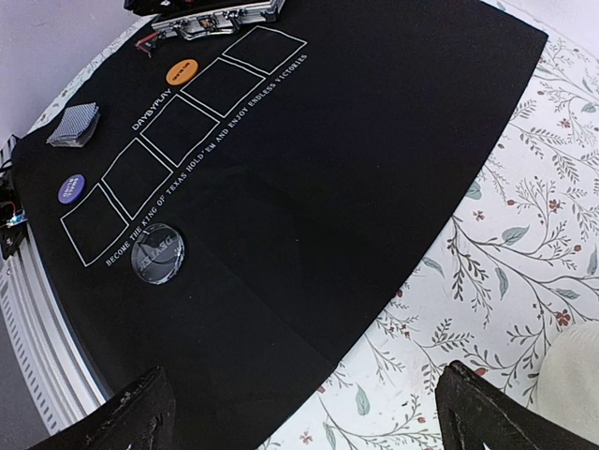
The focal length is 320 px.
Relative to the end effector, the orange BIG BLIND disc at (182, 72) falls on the left.
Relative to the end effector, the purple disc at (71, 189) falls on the left.
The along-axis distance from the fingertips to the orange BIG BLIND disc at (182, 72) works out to 375 mm.
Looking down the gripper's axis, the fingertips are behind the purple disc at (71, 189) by 274 mm.
